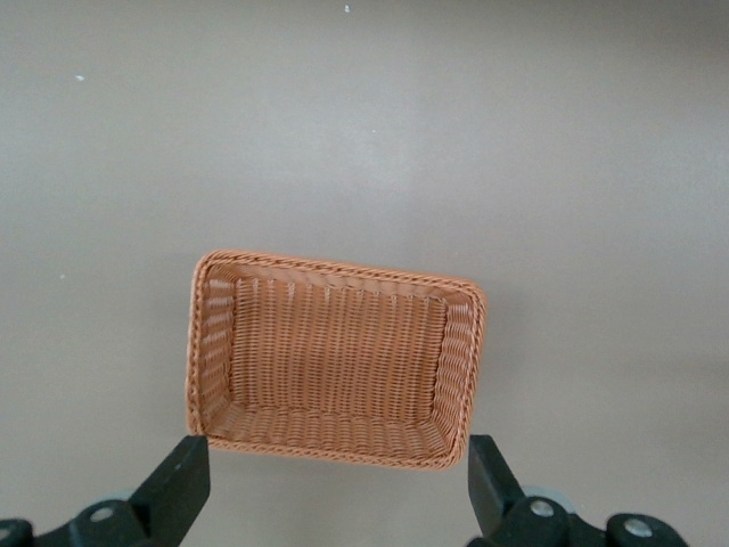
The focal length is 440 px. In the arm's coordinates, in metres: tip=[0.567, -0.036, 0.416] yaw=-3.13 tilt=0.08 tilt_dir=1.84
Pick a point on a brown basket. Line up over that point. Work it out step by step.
Brown basket: at (340, 361)
Where the gripper would land: (353, 276)
Offset right in the image ≈ -0.020 m
Offset up in the image ≈ -0.117 m
Image right, in the arm's axes = (cos(yaw), sin(yaw)) = (cos(-3.13), sin(-3.13)) = (-1.000, -0.012)
Image up, in the arm's axes = (-sin(yaw), cos(yaw)) = (0.012, -1.000)
Move = offset right × image right + offset up × image up = -0.020 × (-1.000, -0.012) + (-0.117) × (0.012, -1.000) = (0.019, 0.117) m
New position = tip + move = (0.567, -0.036) + (0.019, 0.117) = (0.586, 0.081) m
Distance to move = √(0.019² + 0.117²) = 0.119 m
Lined up to begin with (within 0.02 m)? 0.119 ≥ 0.02, so no
